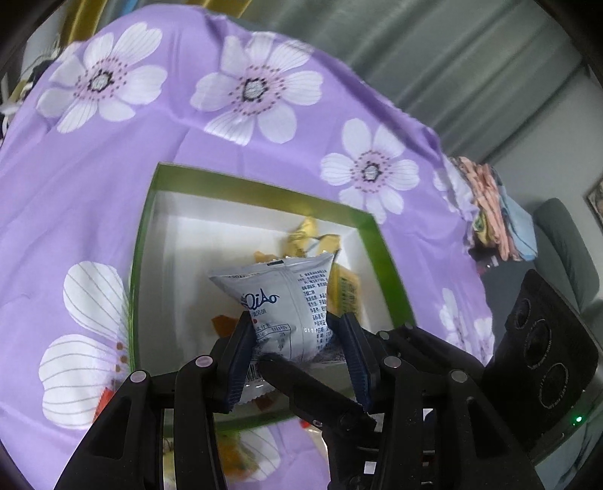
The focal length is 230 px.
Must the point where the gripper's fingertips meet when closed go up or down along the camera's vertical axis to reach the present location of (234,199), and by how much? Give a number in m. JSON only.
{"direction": "up", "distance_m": 0.092}

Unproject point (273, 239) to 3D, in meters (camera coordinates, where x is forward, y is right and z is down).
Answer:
(0.276, -0.031, -0.022)

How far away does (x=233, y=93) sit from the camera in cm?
29.7

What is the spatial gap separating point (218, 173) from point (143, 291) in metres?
0.122

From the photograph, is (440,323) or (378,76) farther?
(378,76)

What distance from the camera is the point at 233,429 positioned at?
0.319 ft

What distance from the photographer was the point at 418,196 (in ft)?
1.623

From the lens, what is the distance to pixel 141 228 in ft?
0.415

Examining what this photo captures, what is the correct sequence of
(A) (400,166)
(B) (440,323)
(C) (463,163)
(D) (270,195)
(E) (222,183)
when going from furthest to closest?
(C) (463,163) > (A) (400,166) > (B) (440,323) > (D) (270,195) > (E) (222,183)

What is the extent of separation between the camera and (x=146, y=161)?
0.722 feet

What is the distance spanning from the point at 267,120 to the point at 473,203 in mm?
642

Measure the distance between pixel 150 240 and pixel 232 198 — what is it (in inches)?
3.60

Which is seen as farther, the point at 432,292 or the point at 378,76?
the point at 378,76

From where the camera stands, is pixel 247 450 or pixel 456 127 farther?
pixel 456 127

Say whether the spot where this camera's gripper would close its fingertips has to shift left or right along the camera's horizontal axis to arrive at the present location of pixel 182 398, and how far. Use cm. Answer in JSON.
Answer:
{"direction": "left", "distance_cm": 3.6}

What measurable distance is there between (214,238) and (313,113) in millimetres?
300

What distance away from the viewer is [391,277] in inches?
10.54

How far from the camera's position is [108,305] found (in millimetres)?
138

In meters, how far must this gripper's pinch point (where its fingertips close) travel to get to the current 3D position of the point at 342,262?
0.202

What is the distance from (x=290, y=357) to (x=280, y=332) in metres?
0.014

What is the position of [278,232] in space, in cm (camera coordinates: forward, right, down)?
(28.5, -2.6, -3.0)

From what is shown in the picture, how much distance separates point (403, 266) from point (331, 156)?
0.831 ft

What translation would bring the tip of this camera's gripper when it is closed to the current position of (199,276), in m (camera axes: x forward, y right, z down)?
(0.073, -0.094, -0.017)

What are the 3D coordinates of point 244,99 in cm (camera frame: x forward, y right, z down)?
(31.7, -9.2, -26.6)

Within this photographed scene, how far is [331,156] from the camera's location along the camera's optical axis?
0.424 metres

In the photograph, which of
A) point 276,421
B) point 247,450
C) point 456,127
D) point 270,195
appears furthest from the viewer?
point 456,127

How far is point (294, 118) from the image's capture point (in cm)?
36.5
